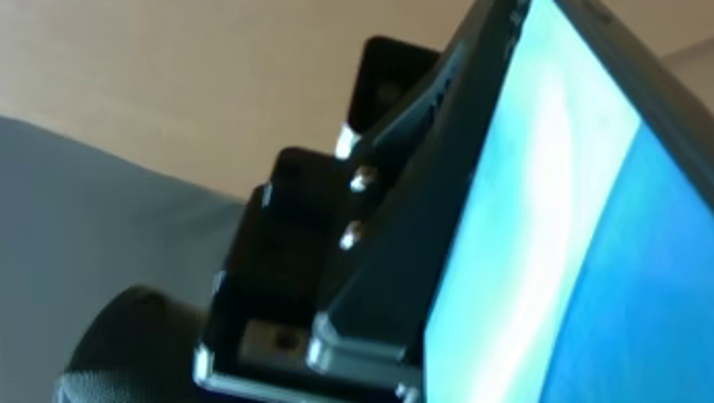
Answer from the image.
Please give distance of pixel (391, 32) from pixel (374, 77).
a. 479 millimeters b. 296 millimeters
a. 479 millimeters
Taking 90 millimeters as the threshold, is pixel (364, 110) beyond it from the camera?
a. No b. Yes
b. Yes
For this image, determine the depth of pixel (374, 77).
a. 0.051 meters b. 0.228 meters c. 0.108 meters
b. 0.228 meters
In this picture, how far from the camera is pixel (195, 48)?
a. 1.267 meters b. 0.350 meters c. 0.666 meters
c. 0.666 meters
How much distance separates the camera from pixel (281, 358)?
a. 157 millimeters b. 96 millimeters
a. 157 millimeters
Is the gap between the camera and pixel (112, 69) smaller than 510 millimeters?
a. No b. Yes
a. No
